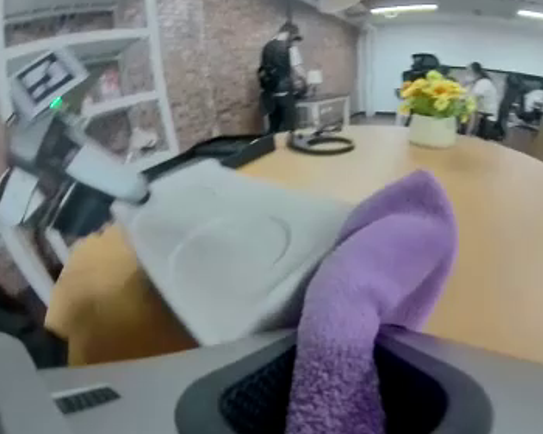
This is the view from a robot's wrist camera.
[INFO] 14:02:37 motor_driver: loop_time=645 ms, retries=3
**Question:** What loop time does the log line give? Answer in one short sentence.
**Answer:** The loop time is 645 ms.

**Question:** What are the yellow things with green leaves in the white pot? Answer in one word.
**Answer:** Flowers

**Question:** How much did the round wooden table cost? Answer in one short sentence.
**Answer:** The photo can't show what the table cost.

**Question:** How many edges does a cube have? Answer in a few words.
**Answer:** Twelve edges.

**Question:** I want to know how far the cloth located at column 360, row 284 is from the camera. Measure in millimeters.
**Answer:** approx. 83 millimeters

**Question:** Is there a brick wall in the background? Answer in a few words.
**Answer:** Yes, there is.

